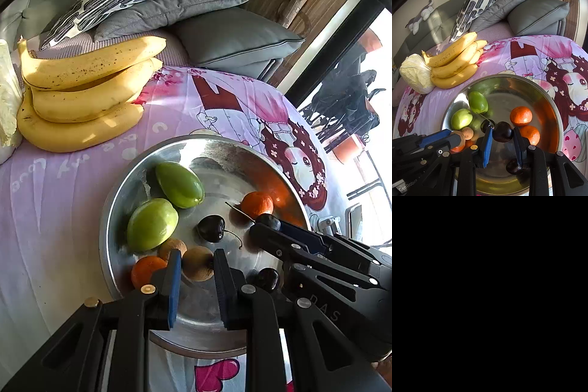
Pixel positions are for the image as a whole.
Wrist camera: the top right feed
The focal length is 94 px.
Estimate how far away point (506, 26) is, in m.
0.367
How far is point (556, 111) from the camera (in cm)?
13.2
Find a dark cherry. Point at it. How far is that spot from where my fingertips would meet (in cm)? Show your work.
Where the fingertips would meet: at (502, 130), depth ≈ 12.9 cm
Dark cherry: at (503, 131), depth ≈ 11.5 cm
Forward = object depth - fingertip depth = 11.5 - 12.9 = -1.4 cm
Right of the fingertips ≈ 0.1 cm
Down from the fingertips ≈ -0.3 cm
Straight-line distance = √(forward² + right² + down²) = √((-1.4)² + 0.1² + (-0.3)²) = 1.4 cm
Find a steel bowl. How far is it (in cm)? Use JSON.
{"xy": [540, 100], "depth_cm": 15.8}
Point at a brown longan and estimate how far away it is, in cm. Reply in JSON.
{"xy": [467, 133], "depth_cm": 16.5}
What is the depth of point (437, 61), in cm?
20.1
